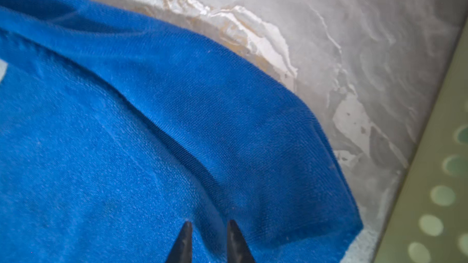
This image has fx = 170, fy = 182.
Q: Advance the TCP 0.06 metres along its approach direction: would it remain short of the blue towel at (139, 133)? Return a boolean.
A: False
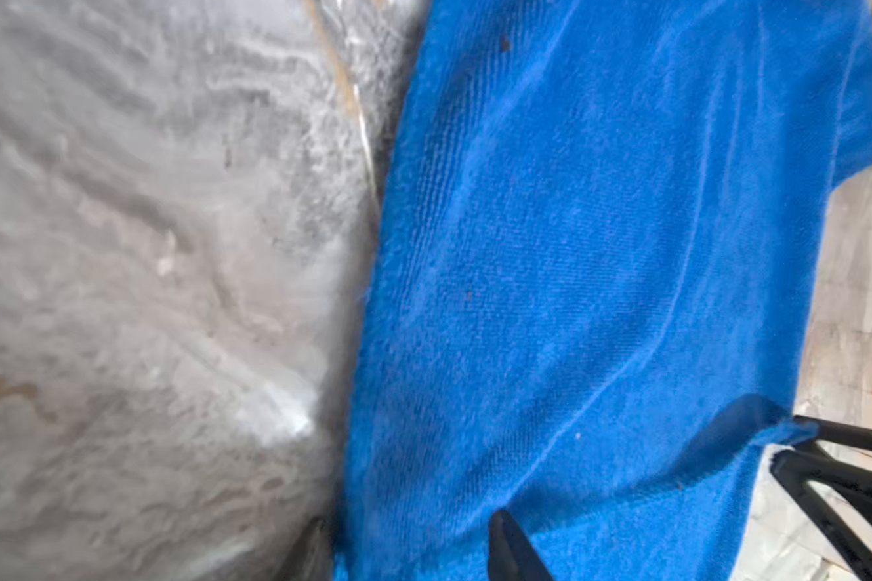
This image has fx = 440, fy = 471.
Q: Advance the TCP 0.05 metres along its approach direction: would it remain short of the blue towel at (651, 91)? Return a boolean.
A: True
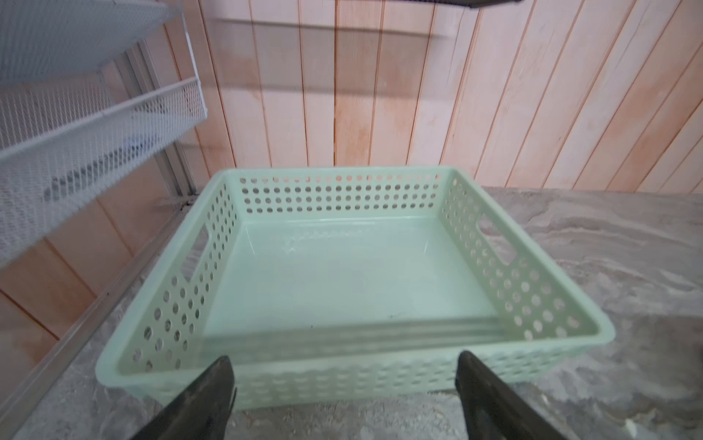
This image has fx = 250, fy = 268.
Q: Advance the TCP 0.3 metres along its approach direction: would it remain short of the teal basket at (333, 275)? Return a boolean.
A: False
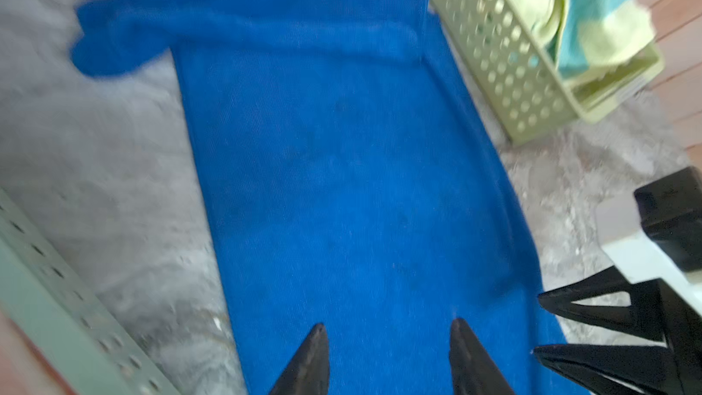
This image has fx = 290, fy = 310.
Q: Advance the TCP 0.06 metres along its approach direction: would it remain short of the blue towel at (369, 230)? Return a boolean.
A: True
